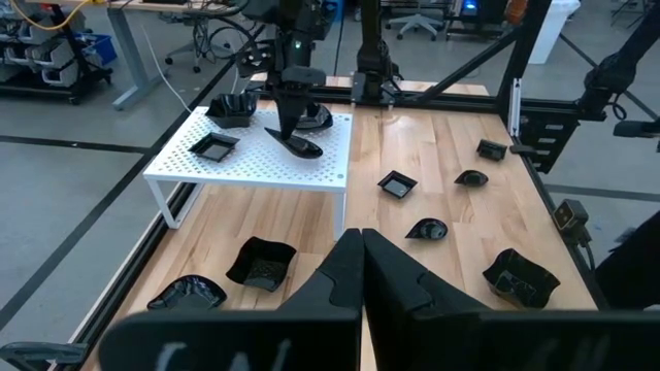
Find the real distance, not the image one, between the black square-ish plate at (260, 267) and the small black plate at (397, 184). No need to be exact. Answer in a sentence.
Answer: My estimate is 0.33 m.
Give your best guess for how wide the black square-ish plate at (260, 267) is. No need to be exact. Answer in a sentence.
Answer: That'd be about 0.08 m.
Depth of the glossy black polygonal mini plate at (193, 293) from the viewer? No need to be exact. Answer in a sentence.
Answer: The camera is 0.49 m from the glossy black polygonal mini plate at (193, 293).
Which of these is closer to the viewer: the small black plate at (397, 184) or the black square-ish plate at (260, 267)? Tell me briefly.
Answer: Closer: the black square-ish plate
